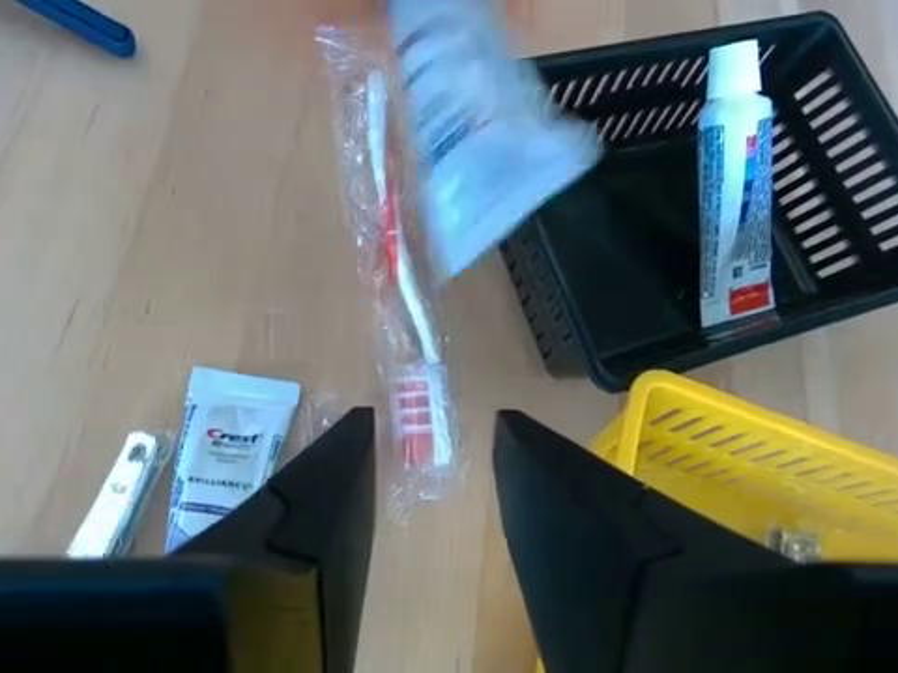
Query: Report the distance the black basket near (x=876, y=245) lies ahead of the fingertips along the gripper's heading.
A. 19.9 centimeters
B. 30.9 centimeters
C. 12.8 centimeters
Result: C
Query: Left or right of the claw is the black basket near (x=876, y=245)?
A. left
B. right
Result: B
